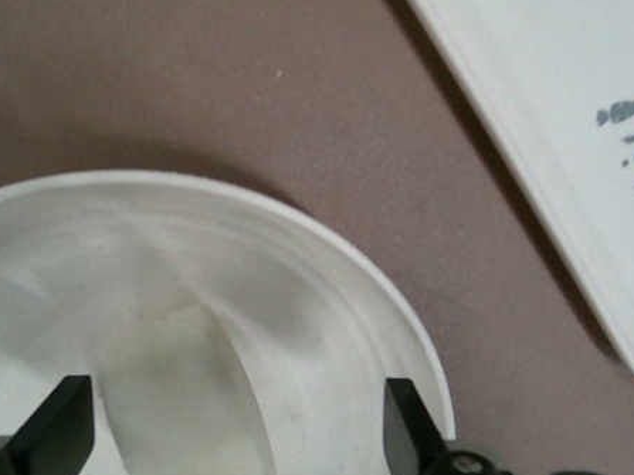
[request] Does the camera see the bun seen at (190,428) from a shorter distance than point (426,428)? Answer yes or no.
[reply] No.
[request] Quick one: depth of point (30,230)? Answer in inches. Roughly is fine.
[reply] Around 6 in.
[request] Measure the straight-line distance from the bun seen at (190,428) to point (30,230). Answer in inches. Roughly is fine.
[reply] It comes to 3 in.
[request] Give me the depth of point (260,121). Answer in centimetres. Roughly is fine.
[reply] The depth is 16 cm.
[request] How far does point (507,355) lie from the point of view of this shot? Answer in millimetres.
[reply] Around 203 mm.
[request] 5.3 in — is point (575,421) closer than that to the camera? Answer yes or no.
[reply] No.
